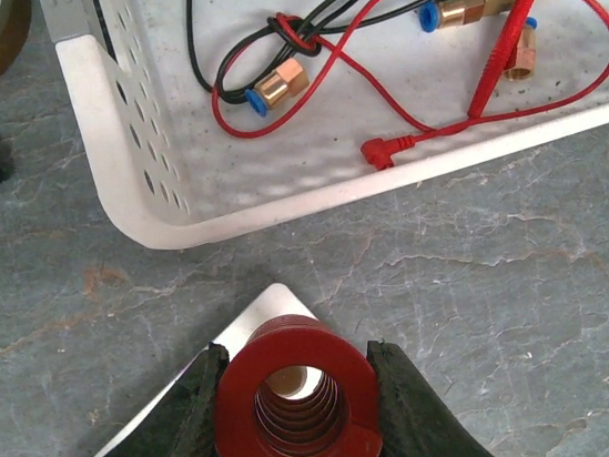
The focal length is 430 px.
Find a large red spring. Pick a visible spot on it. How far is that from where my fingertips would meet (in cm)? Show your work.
Where the fingertips would meet: at (308, 388), depth: about 9.5 cm
Large red spring: at (314, 445), depth: about 8.5 cm
Forward = object depth - fingertip depth = 8.5 - 9.5 = -1.0 cm
Right of the fingertips: about 0.1 cm
Down from the fingertips: about 0.8 cm
Total distance = sqrt(forward^2 + right^2 + down^2) = sqrt((-1.0)^2 + 0.1^2 + 0.8^2) = 1.3 cm
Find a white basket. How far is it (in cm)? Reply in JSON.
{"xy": [207, 188], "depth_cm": 20.2}
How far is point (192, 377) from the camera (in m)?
0.079
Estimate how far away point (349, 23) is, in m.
0.216
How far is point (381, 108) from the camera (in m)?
0.213
